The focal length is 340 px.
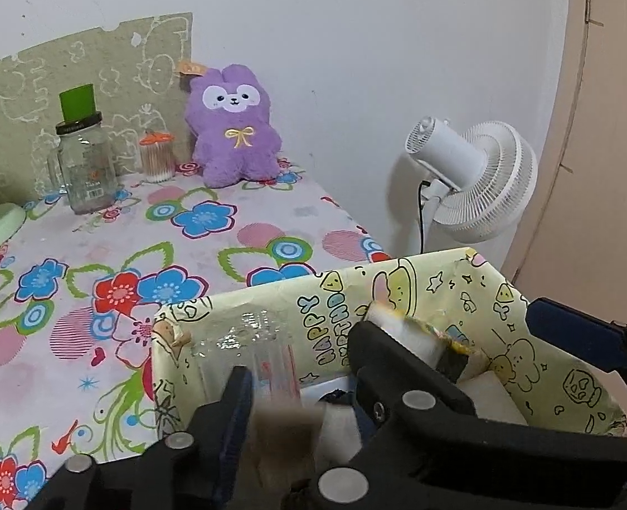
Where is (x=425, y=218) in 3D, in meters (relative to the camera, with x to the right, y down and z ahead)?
(0.239, -0.081, 0.705)

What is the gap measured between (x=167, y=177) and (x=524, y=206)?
63.9 cm

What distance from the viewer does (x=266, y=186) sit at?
50.3cm

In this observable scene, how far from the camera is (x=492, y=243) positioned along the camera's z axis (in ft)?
3.641

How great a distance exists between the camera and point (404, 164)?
31.57 inches

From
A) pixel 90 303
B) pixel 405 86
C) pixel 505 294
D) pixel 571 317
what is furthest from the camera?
pixel 405 86

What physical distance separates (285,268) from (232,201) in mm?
168

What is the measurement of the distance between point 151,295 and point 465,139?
63.2cm

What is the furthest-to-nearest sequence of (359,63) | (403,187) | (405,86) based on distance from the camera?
(403,187) → (405,86) → (359,63)

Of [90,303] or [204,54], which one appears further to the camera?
[204,54]

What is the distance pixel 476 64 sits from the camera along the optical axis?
0.707 metres

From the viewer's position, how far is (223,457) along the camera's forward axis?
68mm

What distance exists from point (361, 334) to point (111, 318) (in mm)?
257

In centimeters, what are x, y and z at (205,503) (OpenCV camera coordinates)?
(-2.3, 5.2, 5.7)

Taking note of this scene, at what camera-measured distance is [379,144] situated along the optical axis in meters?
0.745

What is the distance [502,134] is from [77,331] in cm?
76.9

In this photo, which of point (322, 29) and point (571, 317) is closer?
point (571, 317)

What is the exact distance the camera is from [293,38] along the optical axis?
1.781ft

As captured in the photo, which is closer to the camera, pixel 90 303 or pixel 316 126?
pixel 90 303

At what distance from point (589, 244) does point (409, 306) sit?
995 mm

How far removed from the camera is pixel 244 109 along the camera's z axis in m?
0.482

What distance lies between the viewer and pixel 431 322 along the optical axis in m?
0.223

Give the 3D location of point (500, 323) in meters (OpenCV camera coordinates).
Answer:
(0.112, 0.038, 0.181)
